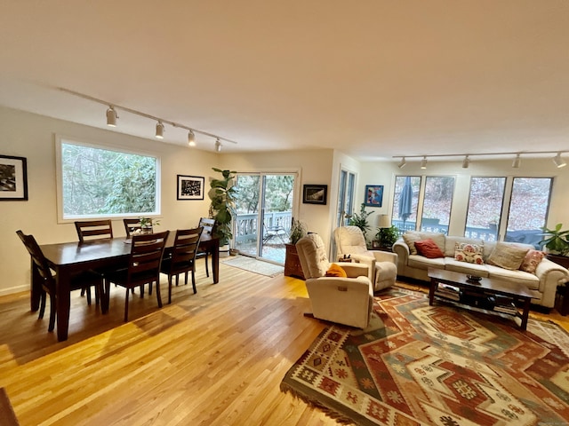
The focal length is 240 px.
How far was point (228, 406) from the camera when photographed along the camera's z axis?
1.69 metres

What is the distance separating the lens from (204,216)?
568 cm

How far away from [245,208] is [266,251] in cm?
112

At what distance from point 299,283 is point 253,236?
2101mm

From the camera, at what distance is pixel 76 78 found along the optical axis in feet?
6.59

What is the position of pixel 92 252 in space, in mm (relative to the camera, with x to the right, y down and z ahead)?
(-2093, 430, 2633)

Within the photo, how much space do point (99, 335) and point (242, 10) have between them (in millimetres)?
3008

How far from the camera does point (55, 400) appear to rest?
1.66 m

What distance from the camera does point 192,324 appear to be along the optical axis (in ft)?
8.82

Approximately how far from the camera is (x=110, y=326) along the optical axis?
2572mm

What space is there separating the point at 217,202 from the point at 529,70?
470 centimetres

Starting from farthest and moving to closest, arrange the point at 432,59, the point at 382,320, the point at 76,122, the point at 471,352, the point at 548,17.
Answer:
the point at 76,122 → the point at 382,320 → the point at 471,352 → the point at 432,59 → the point at 548,17

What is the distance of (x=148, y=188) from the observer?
465 centimetres

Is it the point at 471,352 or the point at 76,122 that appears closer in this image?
the point at 471,352

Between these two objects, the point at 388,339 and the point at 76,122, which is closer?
the point at 388,339

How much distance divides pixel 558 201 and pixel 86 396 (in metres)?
6.89

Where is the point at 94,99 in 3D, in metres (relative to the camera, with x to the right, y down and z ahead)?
(-1.91, -1.14, 2.44)

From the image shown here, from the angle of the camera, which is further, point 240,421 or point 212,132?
point 212,132

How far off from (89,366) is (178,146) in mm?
3955

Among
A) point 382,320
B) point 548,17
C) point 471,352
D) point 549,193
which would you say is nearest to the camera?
point 548,17

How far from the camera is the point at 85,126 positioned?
3646 millimetres

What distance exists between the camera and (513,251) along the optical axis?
3889 millimetres

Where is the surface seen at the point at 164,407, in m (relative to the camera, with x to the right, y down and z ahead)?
(-0.82, 1.34, 1.66)
